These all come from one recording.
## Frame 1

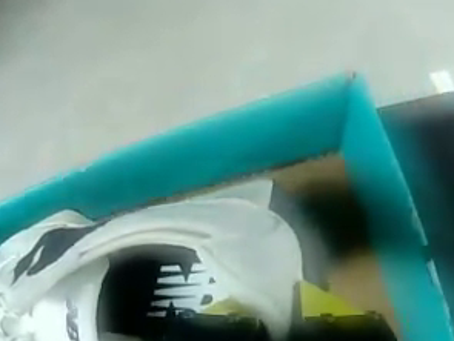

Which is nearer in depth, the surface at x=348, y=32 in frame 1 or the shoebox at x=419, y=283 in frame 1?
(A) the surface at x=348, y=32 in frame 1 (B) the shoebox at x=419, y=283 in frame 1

(B) the shoebox at x=419, y=283 in frame 1

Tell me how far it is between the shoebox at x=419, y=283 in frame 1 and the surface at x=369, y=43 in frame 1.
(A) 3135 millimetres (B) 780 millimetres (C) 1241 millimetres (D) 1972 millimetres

(C) 1241 millimetres

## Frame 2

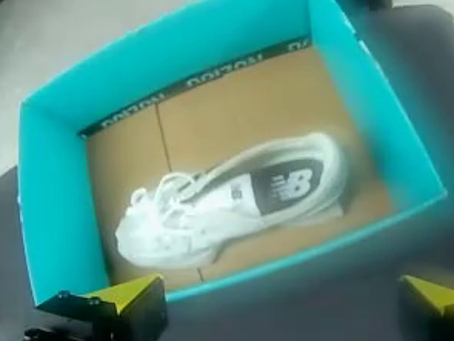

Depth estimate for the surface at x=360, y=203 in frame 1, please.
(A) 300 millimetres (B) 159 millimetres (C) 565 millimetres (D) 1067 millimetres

(A) 300 millimetres

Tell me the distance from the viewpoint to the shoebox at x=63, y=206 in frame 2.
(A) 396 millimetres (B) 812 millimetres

(A) 396 millimetres

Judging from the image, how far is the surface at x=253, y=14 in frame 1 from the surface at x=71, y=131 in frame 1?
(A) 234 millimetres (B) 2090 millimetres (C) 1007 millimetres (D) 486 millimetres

(C) 1007 millimetres

